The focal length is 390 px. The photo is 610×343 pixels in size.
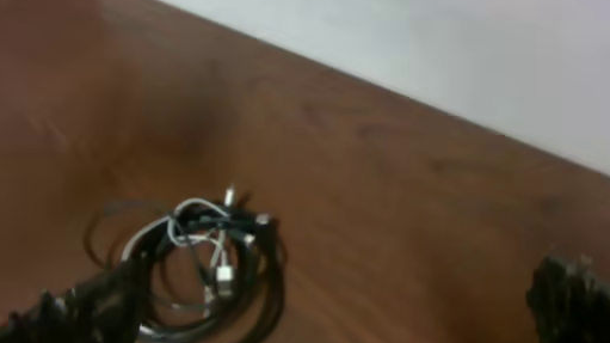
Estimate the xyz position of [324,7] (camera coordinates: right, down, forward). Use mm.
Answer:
(29, -242, 563)

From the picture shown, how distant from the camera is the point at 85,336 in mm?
76

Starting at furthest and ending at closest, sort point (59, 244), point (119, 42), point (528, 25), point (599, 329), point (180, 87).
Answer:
point (119, 42) → point (180, 87) → point (59, 244) → point (528, 25) → point (599, 329)

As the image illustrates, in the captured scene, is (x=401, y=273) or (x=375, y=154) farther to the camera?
(x=375, y=154)

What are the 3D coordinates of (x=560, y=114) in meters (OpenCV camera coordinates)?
(0.313, -0.070, 0.449)

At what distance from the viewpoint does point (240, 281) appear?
0.390 metres

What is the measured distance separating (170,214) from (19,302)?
0.512 ft

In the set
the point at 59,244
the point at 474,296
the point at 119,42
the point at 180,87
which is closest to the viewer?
the point at 474,296

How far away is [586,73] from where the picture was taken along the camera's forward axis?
403 mm

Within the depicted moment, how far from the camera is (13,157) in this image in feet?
1.727

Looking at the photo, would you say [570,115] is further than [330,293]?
Yes

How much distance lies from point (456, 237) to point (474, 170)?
106 millimetres

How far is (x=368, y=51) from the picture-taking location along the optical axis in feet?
1.856

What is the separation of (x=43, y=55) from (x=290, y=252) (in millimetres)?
593

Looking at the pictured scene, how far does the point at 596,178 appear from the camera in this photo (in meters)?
0.454

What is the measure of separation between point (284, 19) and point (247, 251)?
1.308 ft

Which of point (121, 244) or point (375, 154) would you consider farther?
point (375, 154)

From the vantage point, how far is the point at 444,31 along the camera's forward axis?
0.473m

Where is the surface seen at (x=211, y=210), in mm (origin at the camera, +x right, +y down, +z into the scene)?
(-99, 42, 427)

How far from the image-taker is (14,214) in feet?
1.526

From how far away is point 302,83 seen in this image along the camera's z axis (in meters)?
0.607

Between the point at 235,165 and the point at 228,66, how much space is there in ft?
0.743

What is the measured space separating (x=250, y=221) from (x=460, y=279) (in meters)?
0.222
